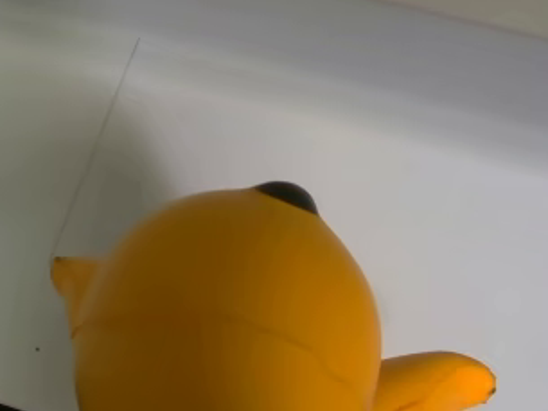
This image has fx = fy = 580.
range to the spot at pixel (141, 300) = 2.9 inches
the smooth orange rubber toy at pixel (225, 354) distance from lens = 2.7 inches
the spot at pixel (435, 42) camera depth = 9.9 inches
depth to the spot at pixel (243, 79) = 9.2 inches
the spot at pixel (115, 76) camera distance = 9.0 inches
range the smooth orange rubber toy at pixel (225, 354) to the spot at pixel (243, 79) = 7.1 inches
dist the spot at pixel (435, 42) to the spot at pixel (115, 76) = 5.1 inches
